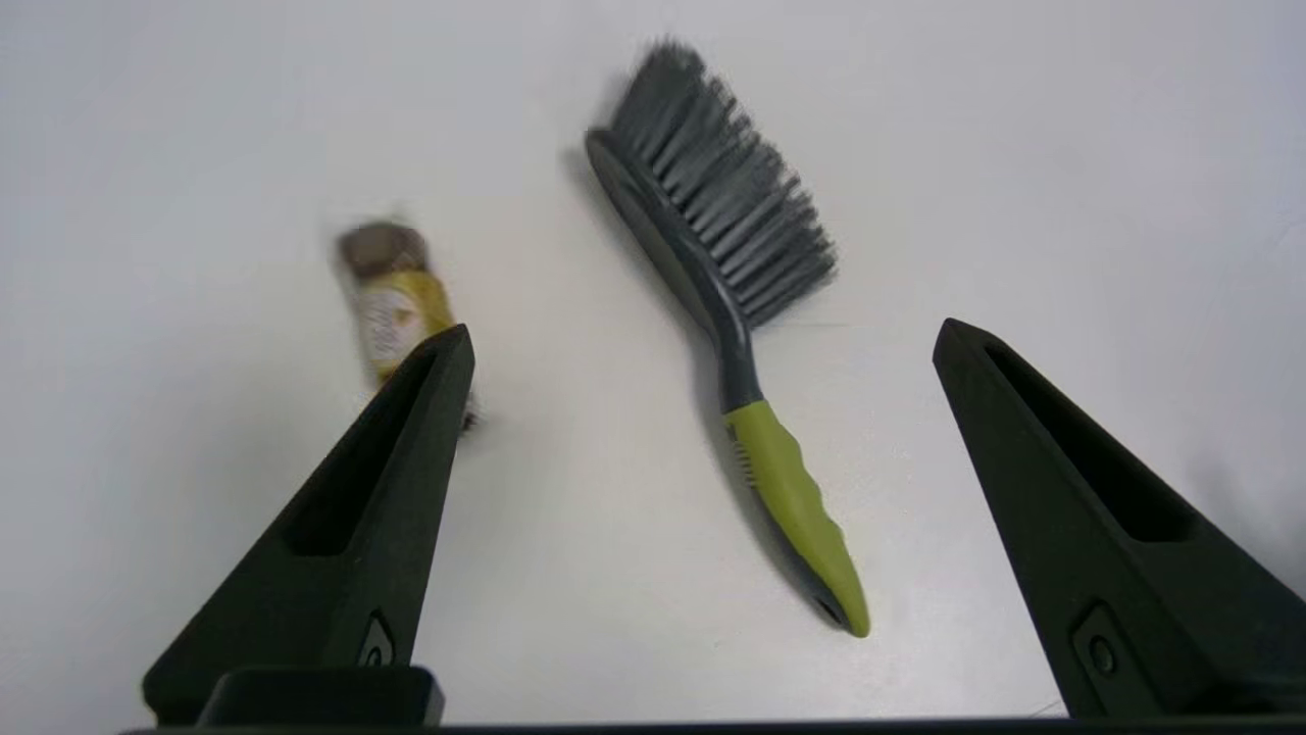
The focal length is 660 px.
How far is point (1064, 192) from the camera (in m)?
0.40
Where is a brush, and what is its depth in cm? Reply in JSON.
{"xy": [709, 197], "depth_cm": 33.0}
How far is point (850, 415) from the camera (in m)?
0.34
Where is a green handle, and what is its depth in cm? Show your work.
Location: (768, 450)
Opposite edges: (746, 406), (859, 636)
Size in pixels = √((859 − 746)² + (636 − 406)²) = 256 px
Physical size ≈ 11.6 cm
Depth = focal length × physical size / size in pixels = 660 × 11.6 / 256 = 29.9 cm
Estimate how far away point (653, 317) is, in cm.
35.5
